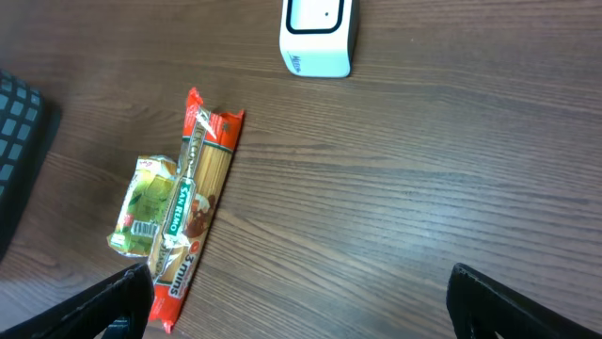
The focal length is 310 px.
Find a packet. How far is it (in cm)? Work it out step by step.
Location: (151, 184)
Opposite edges: (125, 254), (162, 157)
Size in the image = sqrt((162 - 125)**2 + (254 - 157)**2) = 104 px
Physical size ~ 13.3 cm
Distance = focal length * physical size / size in the image = 310 * 13.3 / 104 = 39.6 cm
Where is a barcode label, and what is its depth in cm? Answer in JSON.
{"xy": [143, 229], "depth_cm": 39.9}
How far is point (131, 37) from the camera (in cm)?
59.0
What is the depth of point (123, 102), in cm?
54.4
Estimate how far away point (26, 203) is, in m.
0.552
